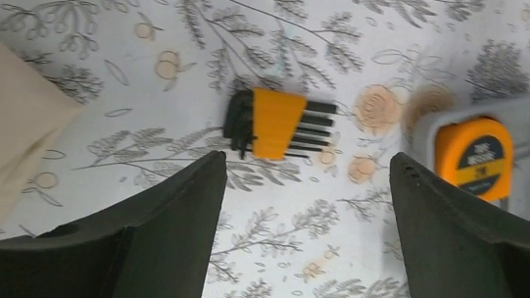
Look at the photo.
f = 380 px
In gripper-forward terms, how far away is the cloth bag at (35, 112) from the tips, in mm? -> 16 mm.
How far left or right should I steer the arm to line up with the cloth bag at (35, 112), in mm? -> Left: 109 mm.
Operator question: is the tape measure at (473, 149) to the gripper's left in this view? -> No.
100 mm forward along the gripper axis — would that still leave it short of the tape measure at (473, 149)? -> No.
